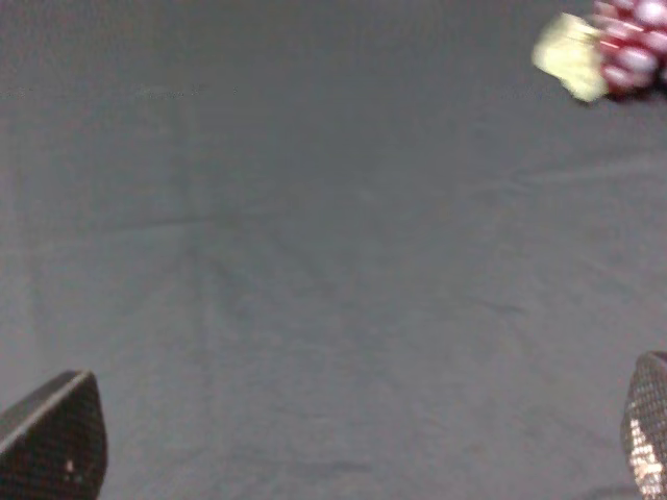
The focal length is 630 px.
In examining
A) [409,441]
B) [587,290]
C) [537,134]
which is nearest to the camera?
[409,441]

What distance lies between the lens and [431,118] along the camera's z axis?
0.42 metres

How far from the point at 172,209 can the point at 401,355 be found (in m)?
0.16

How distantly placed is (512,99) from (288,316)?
8.65 inches

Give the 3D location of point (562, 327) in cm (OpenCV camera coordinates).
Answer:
(12.9, 4.5, 35.7)

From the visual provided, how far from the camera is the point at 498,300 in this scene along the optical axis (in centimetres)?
36.2

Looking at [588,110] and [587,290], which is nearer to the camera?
[587,290]

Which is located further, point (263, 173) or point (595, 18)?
point (595, 18)

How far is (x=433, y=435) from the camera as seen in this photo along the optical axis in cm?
32.3

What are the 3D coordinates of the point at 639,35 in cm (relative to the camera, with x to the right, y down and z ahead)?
(20.4, -14.0, 42.4)

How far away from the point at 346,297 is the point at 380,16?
0.23m

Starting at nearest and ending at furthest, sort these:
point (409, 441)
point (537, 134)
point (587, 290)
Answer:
point (409, 441) < point (587, 290) < point (537, 134)

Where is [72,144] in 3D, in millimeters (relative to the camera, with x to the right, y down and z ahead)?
(-159, -63, 391)

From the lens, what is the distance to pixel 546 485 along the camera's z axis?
0.32 metres

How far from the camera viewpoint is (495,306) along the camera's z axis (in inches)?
14.18

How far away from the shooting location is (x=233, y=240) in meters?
0.37

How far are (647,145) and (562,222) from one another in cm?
9.3

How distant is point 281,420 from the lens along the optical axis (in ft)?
1.05

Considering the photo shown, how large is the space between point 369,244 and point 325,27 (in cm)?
17.7

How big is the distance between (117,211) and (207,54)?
133mm

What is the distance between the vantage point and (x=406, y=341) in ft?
1.14

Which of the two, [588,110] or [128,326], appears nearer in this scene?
[128,326]

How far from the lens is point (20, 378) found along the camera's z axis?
12.66 inches
